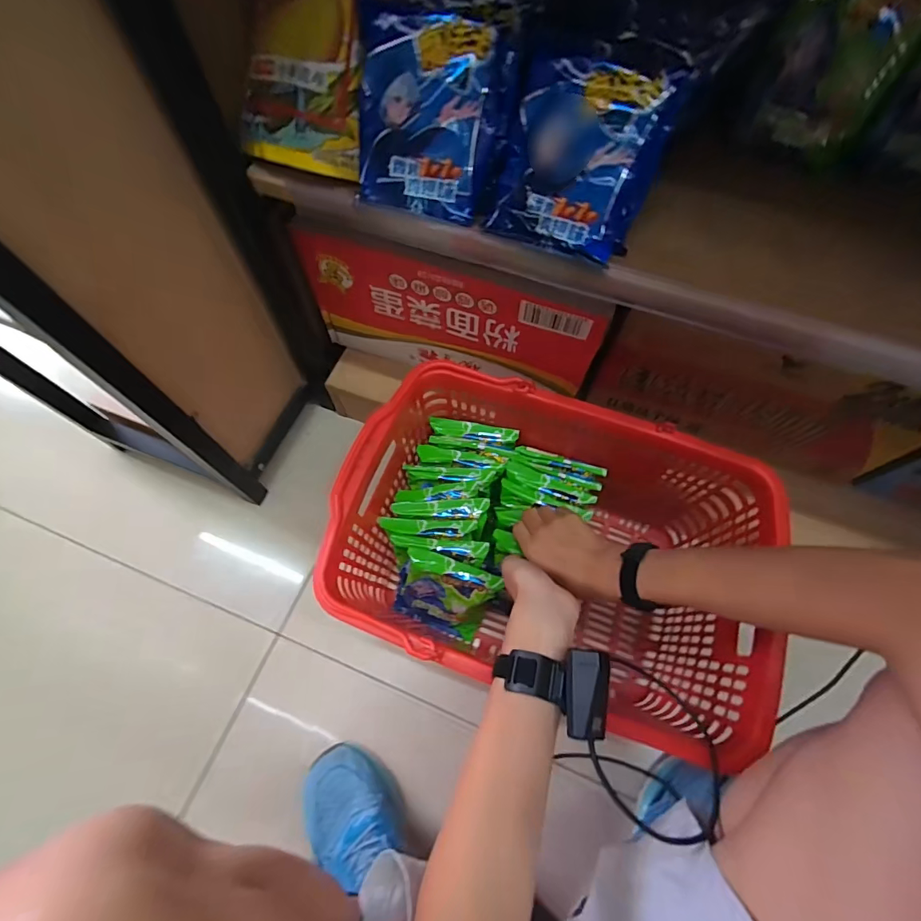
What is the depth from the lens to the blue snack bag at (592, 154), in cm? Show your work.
Opposite edges: (635, 44), (574, 256)
True size across the view ≈ 19.5 cm
Size in pixels = √((635 − 574)² + (256 − 44)²) = 221 px
Focal length ≈ 450 px
Depth = focal length × true size / size in pixels = 450 × 19.5 / 221 = 39.7 cm
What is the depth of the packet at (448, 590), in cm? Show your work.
Opposite edges: (396, 551), (502, 592)
True size across the view ≈ 15.7 cm
Size in pixels = √((502 − 396)² + (592 − 551)²) = 114 px
Depth = focal length × true size / size in pixels = 450 × 15.7 / 114 = 62.0 cm
